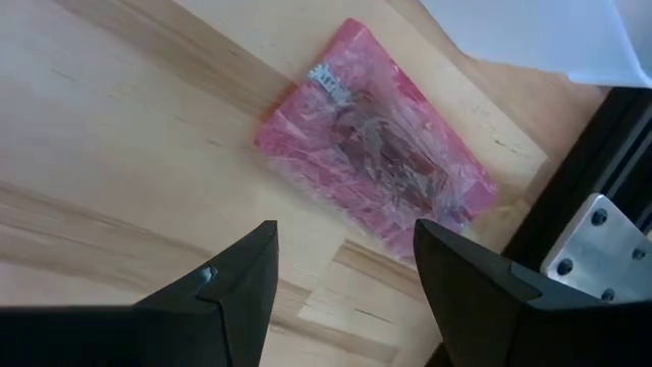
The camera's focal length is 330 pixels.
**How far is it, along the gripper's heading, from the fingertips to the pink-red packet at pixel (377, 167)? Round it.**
Approximately 4 centimetres

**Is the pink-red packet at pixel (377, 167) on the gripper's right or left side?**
Right

